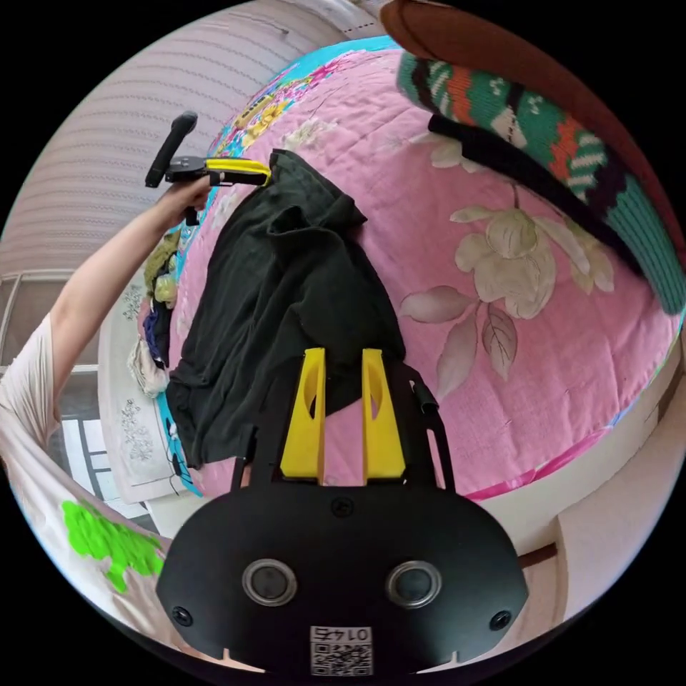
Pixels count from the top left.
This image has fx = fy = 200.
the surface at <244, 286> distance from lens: 33.0cm.
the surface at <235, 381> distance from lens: 32.2cm.
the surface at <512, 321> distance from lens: 13.0cm.
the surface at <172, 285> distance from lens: 71.1cm.
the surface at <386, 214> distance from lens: 18.7cm.
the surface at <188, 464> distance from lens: 63.3cm.
